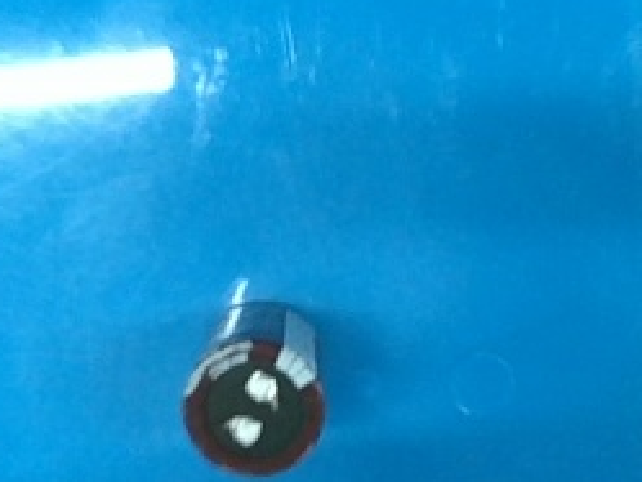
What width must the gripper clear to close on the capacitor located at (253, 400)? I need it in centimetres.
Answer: 2.8 cm
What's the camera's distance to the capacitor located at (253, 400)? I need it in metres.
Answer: 0.207 m
